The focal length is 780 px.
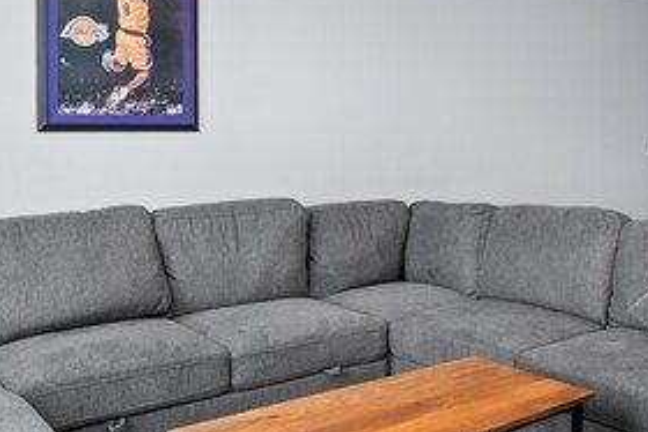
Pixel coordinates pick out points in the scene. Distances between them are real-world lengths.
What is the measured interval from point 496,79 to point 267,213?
2.06 m

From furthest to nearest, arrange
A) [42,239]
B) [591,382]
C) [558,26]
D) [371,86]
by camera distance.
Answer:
[558,26] > [371,86] > [42,239] > [591,382]

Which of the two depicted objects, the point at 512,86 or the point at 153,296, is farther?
the point at 512,86

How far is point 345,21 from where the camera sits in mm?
4344

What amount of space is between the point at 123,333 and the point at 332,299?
41.1 inches

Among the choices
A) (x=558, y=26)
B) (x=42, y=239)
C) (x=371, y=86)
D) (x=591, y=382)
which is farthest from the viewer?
(x=558, y=26)

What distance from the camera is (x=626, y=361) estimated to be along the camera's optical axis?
259 cm

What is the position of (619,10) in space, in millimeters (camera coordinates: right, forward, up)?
(2292, 5693, 1602)

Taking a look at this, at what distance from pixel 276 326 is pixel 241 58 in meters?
1.49

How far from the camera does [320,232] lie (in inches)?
156

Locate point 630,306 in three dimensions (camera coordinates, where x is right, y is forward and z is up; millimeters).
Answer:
(1229, 2995, -364)

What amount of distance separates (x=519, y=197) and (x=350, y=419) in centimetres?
340

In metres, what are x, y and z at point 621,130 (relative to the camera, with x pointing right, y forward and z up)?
(2.34, 5.81, 0.67)

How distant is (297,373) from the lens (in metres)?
3.19

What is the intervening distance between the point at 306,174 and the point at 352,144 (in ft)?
1.14

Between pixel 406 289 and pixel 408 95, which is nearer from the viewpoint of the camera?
pixel 406 289

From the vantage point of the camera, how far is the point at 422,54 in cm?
468

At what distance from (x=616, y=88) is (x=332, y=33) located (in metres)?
2.65

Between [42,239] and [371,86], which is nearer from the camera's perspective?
[42,239]

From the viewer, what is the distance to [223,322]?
10.9 feet

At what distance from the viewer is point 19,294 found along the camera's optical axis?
124 inches

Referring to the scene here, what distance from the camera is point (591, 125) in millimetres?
5591

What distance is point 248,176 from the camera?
4.10m
